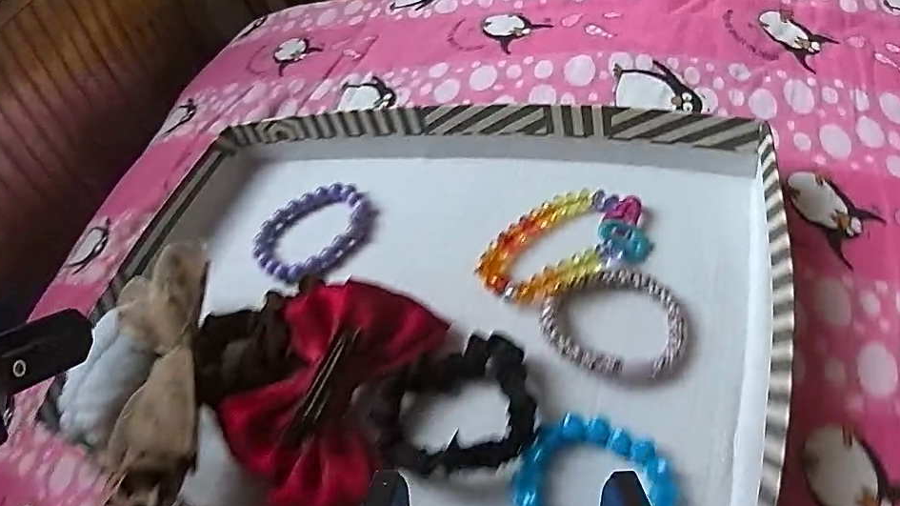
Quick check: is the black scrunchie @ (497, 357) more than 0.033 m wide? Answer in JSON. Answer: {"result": true}
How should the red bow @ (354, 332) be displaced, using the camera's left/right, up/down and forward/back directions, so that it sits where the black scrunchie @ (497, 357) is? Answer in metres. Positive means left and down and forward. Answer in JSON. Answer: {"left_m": -0.057, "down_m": 0.010, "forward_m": -0.007}
